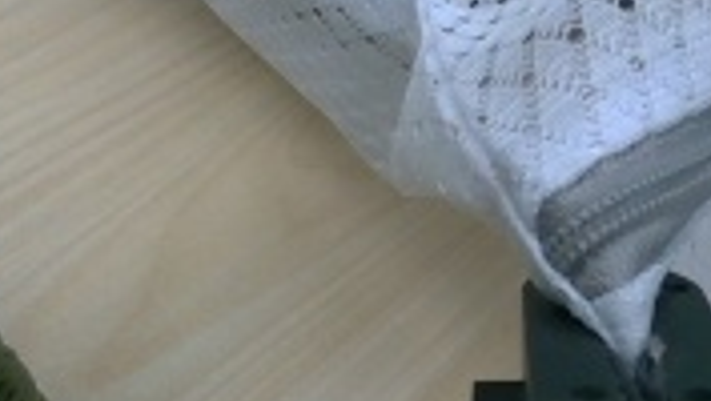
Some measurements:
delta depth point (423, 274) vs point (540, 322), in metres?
0.114 metres.
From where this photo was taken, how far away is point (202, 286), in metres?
0.211 metres.
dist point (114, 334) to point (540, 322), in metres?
0.128 metres.
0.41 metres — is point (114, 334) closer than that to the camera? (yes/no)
Yes.
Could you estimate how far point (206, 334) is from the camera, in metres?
0.202 metres.
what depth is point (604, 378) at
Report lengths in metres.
0.081 metres.
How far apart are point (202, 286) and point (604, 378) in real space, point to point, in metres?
0.142 metres.
